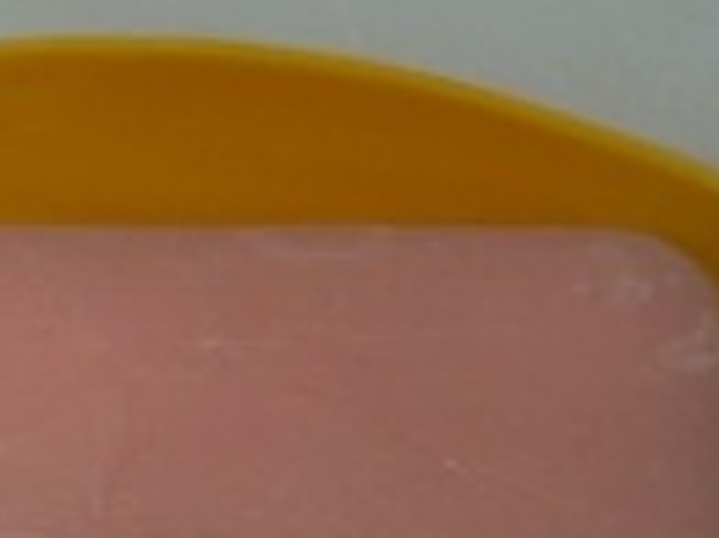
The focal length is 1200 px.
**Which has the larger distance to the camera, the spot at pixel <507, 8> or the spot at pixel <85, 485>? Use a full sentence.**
Of the spot at pixel <507, 8> and the spot at pixel <85, 485>, the more distant from the viewpoint is the spot at pixel <507, 8>.

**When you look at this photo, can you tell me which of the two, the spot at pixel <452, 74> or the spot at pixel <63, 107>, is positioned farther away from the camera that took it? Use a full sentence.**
Of the spot at pixel <452, 74> and the spot at pixel <63, 107>, the more remote from the camera is the spot at pixel <452, 74>.

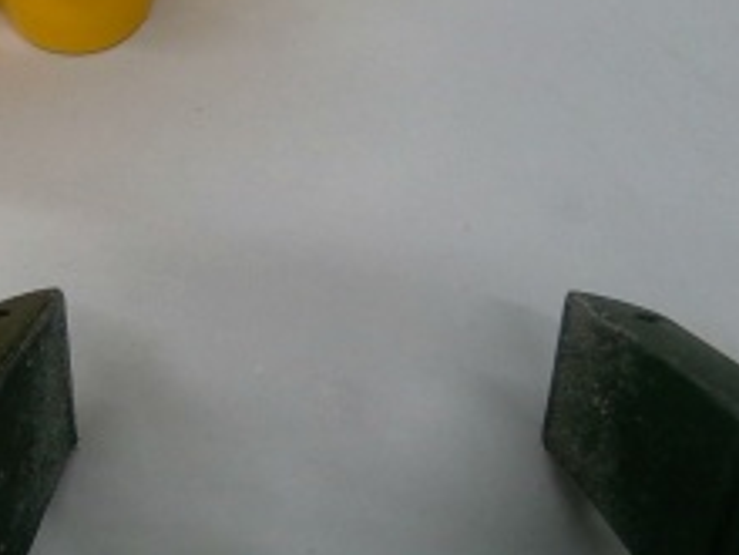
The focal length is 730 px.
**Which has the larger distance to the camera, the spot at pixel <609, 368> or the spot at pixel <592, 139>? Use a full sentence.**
Of the spot at pixel <609, 368> and the spot at pixel <592, 139>, the more distant from the viewpoint is the spot at pixel <592, 139>.

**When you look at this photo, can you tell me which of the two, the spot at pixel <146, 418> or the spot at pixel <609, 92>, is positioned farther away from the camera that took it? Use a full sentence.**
Of the spot at pixel <146, 418> and the spot at pixel <609, 92>, the more remote from the camera is the spot at pixel <609, 92>.

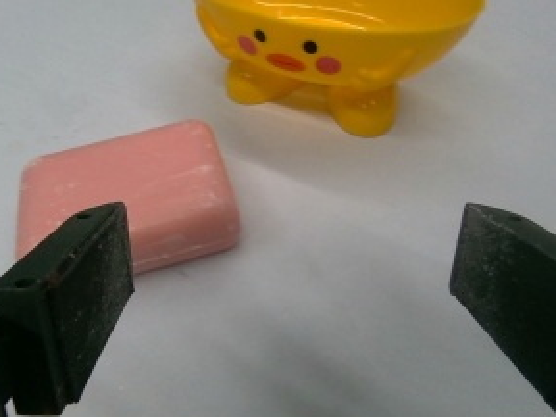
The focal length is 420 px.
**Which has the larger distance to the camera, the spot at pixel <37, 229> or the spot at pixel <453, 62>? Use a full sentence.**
Of the spot at pixel <37, 229> and the spot at pixel <453, 62>, the more distant from the viewpoint is the spot at pixel <453, 62>.

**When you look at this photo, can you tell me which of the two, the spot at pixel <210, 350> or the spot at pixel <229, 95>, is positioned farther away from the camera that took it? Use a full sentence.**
Of the spot at pixel <210, 350> and the spot at pixel <229, 95>, the more remote from the camera is the spot at pixel <229, 95>.

